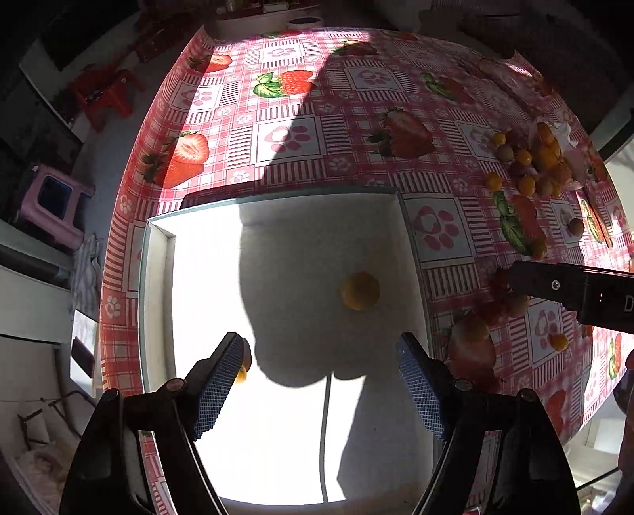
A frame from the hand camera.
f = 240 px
The camera is separated from the point at <401, 431> by 6.2 inches.
The distance between the lens and the point at <350, 66> is 10.7 inches.
Between the point at <304, 418> and the point at <518, 255>, the one lying at greater depth is the point at <518, 255>.
The distance separating the point at <518, 255> and the point at <350, 66> is roughly 13.5 inches.
Looking through the camera, the point at <180, 299> is about 7.2 inches away.
